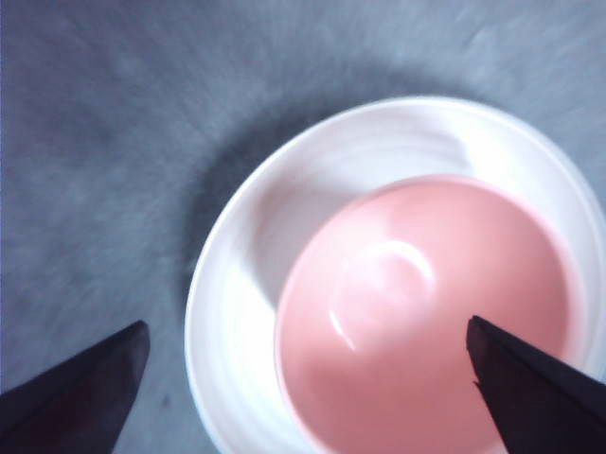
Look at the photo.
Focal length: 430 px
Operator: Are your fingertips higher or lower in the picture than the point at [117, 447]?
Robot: The fingertips are higher in the picture.
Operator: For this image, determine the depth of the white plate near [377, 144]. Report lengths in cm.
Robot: 18.9 cm or so.
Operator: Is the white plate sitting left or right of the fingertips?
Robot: Right, that's it.
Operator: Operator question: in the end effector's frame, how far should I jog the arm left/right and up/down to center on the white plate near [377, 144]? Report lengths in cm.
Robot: The gripper should go 2.8 cm right and 3.9 cm up.
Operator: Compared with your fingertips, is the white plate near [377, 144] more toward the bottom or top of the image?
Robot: The white plate near [377, 144] is nearer the top of the image than the fingertips.
